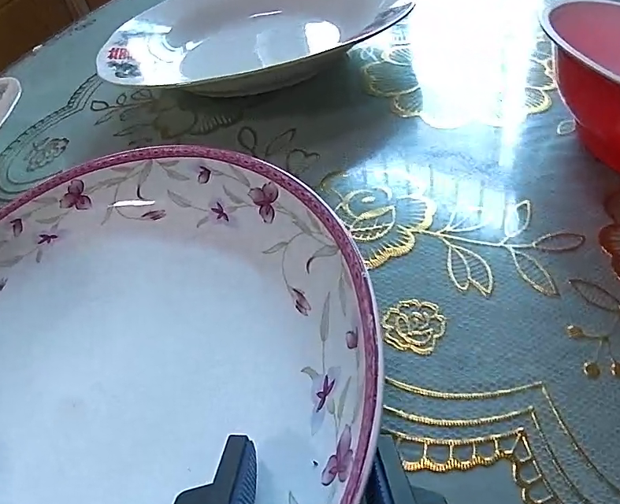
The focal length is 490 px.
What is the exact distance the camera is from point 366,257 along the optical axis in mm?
179

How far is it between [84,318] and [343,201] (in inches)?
4.50

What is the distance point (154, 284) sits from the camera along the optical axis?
0.17 m

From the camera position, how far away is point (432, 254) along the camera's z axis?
0.18 metres

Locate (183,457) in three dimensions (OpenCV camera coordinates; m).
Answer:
(-0.038, 0.060, 0.130)

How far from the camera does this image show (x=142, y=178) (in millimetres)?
199

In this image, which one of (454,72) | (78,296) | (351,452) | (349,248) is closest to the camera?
(351,452)

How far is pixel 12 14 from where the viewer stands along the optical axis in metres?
1.98

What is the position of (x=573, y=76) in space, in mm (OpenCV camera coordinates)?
(107, -76, 170)

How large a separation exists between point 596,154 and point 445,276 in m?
0.11

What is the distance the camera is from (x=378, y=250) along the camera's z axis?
0.594 ft

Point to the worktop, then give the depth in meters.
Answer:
[514,323], 0.151 meters

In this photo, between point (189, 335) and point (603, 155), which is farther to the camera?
point (603, 155)

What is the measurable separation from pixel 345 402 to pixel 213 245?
0.270 feet

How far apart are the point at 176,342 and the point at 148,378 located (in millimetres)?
15

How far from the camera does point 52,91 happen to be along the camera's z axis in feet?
1.19

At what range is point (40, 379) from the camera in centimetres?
15.7

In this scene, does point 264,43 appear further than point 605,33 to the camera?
Yes

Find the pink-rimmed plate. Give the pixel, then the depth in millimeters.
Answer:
(113, 370), 155 millimeters
